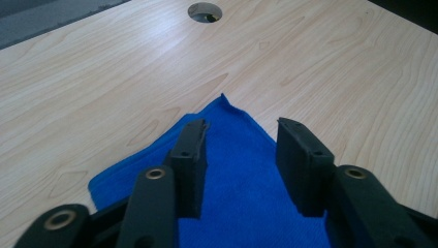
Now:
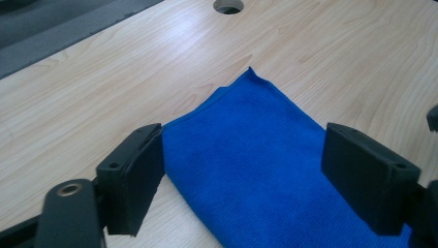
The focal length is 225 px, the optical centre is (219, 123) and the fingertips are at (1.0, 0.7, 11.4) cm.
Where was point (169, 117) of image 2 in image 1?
[123, 149]
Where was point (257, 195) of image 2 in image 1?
out of view
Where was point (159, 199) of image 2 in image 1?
out of view
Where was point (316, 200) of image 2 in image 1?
out of view
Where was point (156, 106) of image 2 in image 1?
[107, 134]
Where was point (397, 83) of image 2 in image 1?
[383, 114]
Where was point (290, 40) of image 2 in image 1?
[272, 58]
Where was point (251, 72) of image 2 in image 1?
[224, 100]
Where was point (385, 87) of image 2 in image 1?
[371, 119]
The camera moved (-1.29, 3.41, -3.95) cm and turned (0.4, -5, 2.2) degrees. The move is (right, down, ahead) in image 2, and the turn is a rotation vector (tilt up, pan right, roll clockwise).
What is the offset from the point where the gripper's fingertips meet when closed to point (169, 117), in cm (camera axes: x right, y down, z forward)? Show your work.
In image 1: (123, 149)
Lens distortion: small
Without the rotation = (123, 149) rotated by (-0.4, 5, -2.2) degrees = (146, 153)
Disparity in y = 153 - 117 = 36 px
Pixels from centre = 153 - 123 = 30 px
Depth = (focal length * move down - pixels from centre * move ahead) / disparity = (225 * 3.41 - 30 * (-3.95)) / 36 = (767.25 - (-118.5)) / 36 = 885.75 / 36 = 24.6 cm
Right of the camera = (x - centre x) * depth / focal length = (169 - 219) * 24.6 / 225 = -5.5 cm
Down from the camera = (y - centre y) * depth / focal length = (117 - 123) * 24.6 / 225 = -0.7 cm
From the fingertips = (right, down, depth) - fingertips = (-5.5, -0.7, 24.6) - (1.0, 0.7, 11.4) = (-6.5, -1.4, 13.2) cm
Between the fingers? no
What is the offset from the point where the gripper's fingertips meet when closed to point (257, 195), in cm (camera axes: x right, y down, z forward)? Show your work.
In image 1: out of view, so can't triangulate
Depth: about 19.7 cm
Right of the camera = (x - centre x) * depth / focal length = (257 - 219) * 19.7 / 225 = 3.3 cm
Down from the camera = (y - centre y) * depth / focal length = (195 - 123) * 19.7 / 225 = 6.3 cm
From the fingertips = (right, down, depth) - fingertips = (3.3, 6.3, 19.7) - (1.0, 0.7, 11.4) = (2.3, 5.6, 8.3) cm
Between the fingers? no
